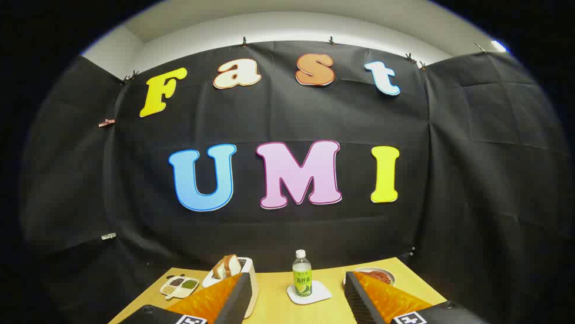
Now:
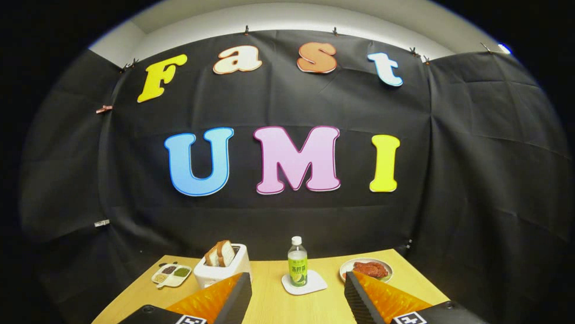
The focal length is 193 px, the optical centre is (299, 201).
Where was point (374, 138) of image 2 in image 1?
[374, 149]
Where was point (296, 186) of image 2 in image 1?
[298, 200]
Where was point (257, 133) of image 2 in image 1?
[259, 149]
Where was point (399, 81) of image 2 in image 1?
[396, 90]
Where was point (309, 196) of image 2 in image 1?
[312, 209]
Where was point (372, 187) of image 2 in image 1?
[373, 198]
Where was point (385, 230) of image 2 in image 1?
[387, 239]
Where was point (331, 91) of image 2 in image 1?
[330, 104]
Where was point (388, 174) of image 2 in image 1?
[389, 184]
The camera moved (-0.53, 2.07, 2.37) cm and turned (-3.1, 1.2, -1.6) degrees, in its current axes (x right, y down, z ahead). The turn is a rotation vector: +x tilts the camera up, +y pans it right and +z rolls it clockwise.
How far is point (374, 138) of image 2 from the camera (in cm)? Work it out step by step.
In image 1: (374, 149)
Lens distortion: too large to triangulate
Depth by eye ≈ 80.6 cm
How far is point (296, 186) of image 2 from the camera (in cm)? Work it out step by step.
In image 1: (298, 200)
Lens distortion: small
With the camera's turn undone = (298, 200) rotated by (3.1, -1.2, 1.6) degrees = (294, 189)
Parallax in y = 189 - 186 = 3 px, too small to triangulate
Depth by eye ≈ 80.3 cm
